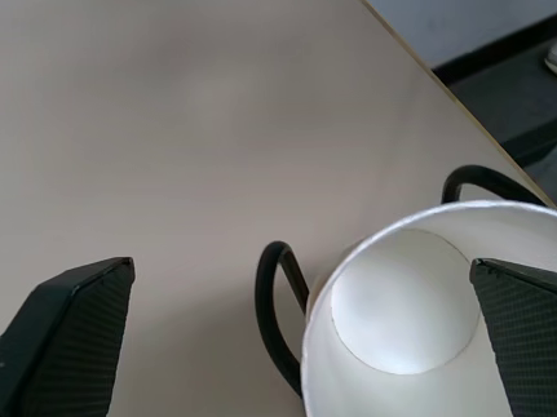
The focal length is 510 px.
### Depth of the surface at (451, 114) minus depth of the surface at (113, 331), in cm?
23.5 cm more distance.

